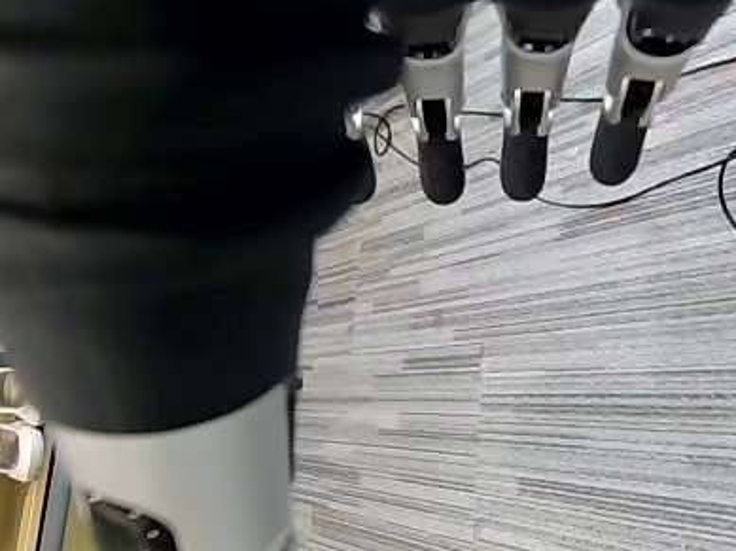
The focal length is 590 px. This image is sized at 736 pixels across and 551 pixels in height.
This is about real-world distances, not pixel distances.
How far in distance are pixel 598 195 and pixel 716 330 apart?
9.74 inches

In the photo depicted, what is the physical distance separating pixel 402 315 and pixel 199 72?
3.463 ft

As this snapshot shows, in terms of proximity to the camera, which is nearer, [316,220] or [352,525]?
[316,220]

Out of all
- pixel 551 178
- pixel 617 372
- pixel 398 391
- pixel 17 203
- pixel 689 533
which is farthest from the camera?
pixel 398 391

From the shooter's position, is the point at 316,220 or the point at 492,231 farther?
the point at 492,231

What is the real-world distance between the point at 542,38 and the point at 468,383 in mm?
841

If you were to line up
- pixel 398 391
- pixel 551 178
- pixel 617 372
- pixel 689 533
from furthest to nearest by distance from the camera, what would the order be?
pixel 398 391
pixel 551 178
pixel 617 372
pixel 689 533

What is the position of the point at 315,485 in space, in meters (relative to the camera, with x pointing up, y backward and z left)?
(-0.430, -1.199, 0.107)

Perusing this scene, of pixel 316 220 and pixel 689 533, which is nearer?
pixel 316 220

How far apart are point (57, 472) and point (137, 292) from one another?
1212 millimetres

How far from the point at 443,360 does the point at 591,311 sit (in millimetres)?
284

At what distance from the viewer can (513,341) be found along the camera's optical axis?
2.852ft

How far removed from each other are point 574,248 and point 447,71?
0.732m

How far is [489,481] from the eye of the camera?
2.780 feet

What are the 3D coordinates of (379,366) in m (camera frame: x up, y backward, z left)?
(-0.174, -1.119, -0.023)

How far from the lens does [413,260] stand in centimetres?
110.6

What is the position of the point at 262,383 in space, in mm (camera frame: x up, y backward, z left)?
(-11, -62, 11)

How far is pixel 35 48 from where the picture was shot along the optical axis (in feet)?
0.133

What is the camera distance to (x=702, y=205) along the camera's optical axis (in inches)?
27.03

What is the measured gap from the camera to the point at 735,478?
23.29 inches

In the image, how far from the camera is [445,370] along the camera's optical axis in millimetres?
970

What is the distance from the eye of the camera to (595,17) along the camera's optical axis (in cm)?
87.6

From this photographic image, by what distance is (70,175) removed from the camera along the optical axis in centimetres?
4.8
